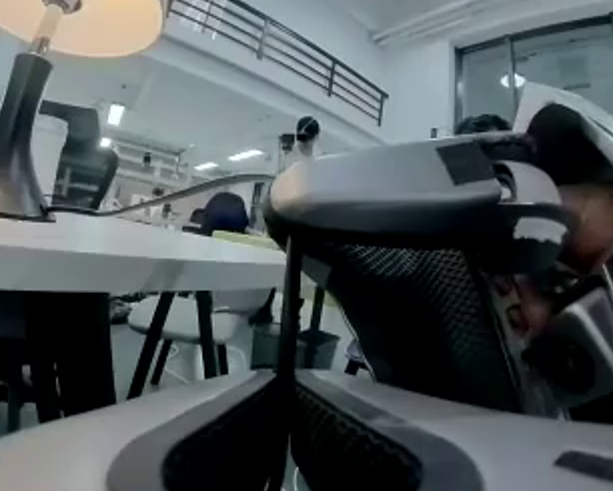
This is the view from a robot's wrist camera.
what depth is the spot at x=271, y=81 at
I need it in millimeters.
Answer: 3351 millimeters
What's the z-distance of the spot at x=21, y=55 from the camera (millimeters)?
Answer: 153 millimeters
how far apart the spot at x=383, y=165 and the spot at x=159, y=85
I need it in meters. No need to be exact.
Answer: 3.96 meters
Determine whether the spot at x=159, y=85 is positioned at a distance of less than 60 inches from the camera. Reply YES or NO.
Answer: NO
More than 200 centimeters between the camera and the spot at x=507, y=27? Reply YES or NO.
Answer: YES
